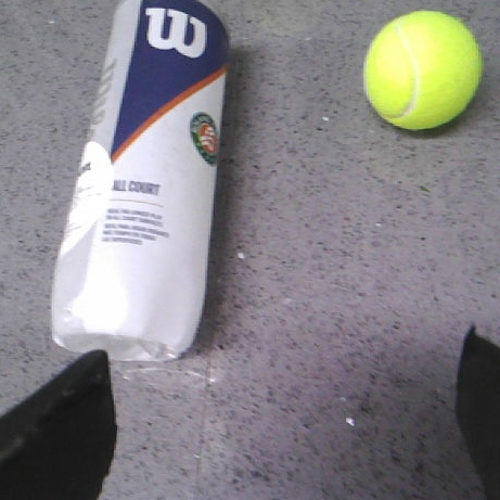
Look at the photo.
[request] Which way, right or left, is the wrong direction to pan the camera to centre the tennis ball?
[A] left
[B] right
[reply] [A]
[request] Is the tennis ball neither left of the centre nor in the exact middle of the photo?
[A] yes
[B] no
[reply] [A]
